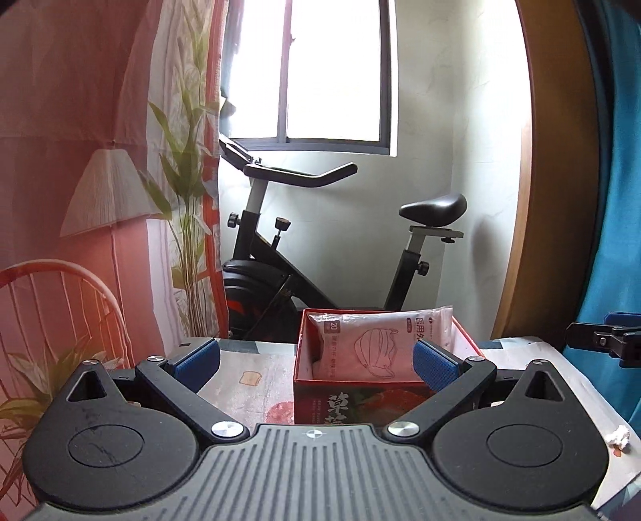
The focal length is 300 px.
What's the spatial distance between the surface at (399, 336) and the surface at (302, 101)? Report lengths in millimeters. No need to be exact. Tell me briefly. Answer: ~1224 millimeters
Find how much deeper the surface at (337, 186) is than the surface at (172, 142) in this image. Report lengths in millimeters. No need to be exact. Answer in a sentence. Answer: It's 705 millimeters deeper.
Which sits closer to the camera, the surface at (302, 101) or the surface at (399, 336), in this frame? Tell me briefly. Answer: The surface at (399, 336), I think.
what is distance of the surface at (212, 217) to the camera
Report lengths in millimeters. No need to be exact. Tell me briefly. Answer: 850 millimeters from the camera.
